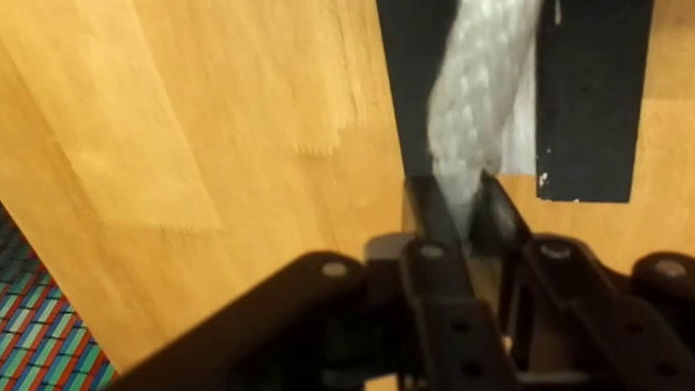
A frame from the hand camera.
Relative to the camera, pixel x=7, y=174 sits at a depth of 38cm.
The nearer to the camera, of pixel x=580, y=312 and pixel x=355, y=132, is pixel x=580, y=312.
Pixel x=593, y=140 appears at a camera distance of 19cm.
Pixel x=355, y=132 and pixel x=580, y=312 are 20cm apart.
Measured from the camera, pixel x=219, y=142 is 32cm away.
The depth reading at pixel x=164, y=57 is 29cm.
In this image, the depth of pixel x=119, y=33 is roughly 29cm.
